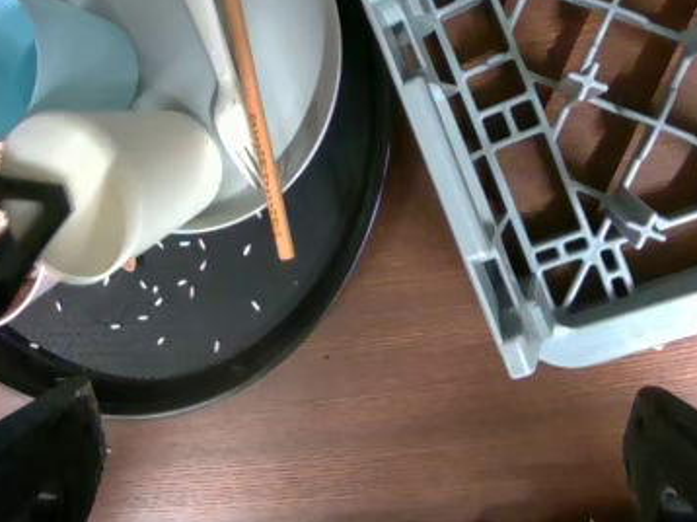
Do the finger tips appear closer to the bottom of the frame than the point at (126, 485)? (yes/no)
no
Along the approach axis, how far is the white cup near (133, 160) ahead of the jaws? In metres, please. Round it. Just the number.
0.19
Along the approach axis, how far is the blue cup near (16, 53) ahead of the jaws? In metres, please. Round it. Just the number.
0.22
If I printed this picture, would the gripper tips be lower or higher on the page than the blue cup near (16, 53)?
lower
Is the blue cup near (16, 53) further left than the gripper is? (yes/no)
yes
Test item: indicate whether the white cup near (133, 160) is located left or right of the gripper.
left
